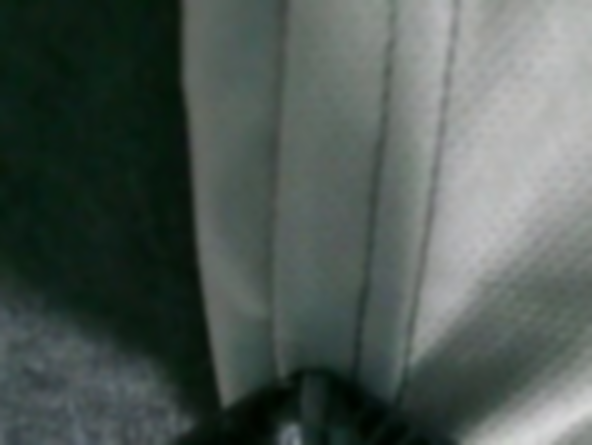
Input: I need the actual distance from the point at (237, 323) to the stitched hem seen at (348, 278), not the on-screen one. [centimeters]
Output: 1.8
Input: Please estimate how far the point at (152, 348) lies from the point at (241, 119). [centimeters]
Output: 4.1
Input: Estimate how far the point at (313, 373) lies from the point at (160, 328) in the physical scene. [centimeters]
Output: 2.8
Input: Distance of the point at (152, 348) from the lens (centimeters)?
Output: 14.5
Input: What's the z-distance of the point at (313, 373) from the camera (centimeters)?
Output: 12.9
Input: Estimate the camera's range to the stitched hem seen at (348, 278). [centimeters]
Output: 12.5
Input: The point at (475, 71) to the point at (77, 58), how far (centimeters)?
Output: 5.5
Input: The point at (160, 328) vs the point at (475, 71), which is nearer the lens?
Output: point at (475, 71)
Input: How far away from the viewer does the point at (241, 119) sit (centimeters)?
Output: 12.5
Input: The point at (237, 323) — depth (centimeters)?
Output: 13.3
